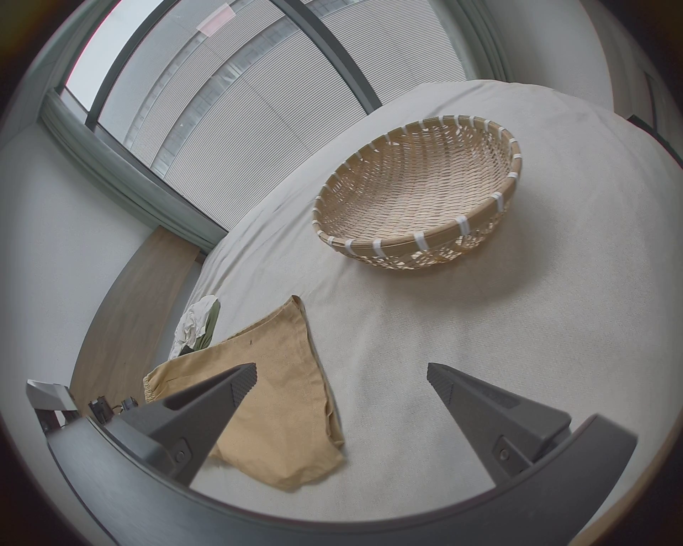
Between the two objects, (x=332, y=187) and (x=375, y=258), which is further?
(x=332, y=187)

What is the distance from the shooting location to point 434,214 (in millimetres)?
235

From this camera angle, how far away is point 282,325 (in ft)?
0.966

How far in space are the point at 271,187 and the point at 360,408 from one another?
52.51 inches

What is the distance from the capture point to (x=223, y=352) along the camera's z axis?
13.12 inches

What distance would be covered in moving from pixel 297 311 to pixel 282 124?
1196 mm

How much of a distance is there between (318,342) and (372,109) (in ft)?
4.069

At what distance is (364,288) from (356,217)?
0.129 m

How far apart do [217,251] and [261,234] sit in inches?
28.42

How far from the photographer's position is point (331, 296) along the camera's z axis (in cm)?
26.7

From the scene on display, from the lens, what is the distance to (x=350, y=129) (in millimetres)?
827

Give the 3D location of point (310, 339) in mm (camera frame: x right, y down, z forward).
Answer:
(-43, 94, 251)

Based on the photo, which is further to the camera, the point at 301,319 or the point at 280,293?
the point at 280,293

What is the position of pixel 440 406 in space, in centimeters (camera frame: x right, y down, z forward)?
(8.3, 11.1, 12.1)

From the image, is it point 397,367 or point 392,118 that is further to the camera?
point 392,118

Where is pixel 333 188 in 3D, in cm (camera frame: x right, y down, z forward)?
(-1.3, -14.5, 29.8)

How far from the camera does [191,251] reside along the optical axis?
46.17 inches

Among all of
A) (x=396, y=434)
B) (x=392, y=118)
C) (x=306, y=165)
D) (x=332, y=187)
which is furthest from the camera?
(x=306, y=165)

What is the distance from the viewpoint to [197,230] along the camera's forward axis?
3.719 feet

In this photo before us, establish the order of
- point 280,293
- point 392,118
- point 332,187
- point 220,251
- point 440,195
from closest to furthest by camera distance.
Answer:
point 440,195 < point 332,187 < point 280,293 < point 392,118 < point 220,251

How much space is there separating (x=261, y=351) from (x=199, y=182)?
136.6 centimetres

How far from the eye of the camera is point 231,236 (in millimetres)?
1022

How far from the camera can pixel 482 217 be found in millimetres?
113
